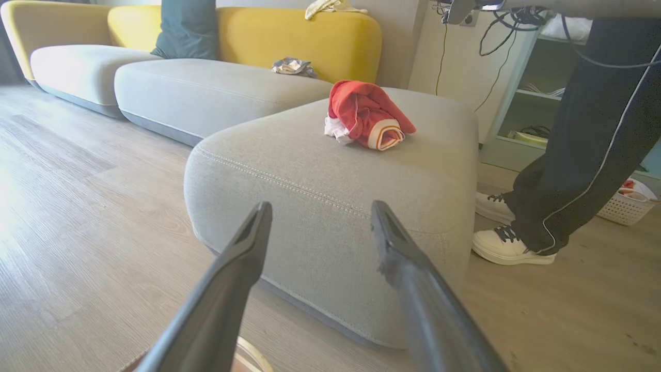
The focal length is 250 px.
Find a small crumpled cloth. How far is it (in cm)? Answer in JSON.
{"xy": [293, 66], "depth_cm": 116.0}
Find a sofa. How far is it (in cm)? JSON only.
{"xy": [299, 41], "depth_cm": 128.5}
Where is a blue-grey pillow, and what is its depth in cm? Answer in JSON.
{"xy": [188, 28], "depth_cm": 140.7}
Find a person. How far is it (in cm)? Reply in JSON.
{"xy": [584, 134], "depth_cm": 56.4}
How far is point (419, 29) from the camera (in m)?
1.381
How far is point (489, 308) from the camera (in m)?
0.649
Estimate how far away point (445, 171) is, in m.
0.466
